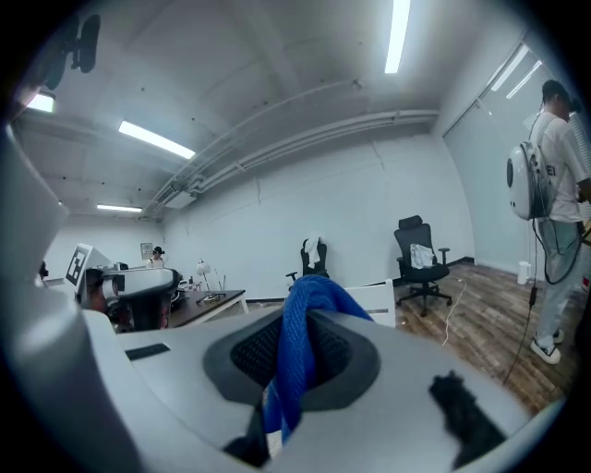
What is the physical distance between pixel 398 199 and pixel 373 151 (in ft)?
3.207

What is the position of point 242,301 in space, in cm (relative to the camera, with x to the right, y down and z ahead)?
(-53.4, 62.2, 124.2)

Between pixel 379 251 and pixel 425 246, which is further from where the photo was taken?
pixel 379 251

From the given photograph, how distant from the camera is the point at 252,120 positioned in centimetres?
215.4

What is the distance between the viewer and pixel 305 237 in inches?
98.93

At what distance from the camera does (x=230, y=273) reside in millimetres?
2986

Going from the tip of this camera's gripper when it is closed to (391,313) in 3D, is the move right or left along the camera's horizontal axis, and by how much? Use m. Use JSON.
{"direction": "right", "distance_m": 0.383}

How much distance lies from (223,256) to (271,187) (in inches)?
74.77

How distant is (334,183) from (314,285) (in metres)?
2.551

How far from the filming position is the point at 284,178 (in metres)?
2.597

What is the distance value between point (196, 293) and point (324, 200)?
2355 mm

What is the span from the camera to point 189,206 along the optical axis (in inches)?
132.44

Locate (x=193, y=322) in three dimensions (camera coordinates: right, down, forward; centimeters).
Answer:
(-71.6, 58.7, 74.2)

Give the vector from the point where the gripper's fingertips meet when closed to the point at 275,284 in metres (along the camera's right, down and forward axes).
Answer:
(-0.423, 0.871, 2.587)

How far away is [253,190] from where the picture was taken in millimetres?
2785

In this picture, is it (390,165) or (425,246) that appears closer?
(425,246)

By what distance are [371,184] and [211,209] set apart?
3537 mm

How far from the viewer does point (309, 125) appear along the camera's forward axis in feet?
7.191

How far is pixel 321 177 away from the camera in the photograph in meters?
2.411

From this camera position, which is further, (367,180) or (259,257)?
(259,257)

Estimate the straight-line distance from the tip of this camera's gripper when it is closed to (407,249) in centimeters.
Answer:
212.5

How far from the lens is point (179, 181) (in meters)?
2.560

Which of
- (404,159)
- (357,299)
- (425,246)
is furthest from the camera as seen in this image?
(404,159)

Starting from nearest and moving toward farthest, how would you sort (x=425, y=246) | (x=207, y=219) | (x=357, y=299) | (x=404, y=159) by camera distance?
(x=357, y=299) < (x=425, y=246) < (x=404, y=159) < (x=207, y=219)

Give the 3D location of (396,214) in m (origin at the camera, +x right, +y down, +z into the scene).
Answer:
(1.686, -0.393, 2.061)

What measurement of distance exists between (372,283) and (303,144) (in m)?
2.652

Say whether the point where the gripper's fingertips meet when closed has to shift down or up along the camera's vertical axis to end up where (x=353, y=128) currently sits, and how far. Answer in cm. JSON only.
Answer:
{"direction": "up", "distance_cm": 182.4}
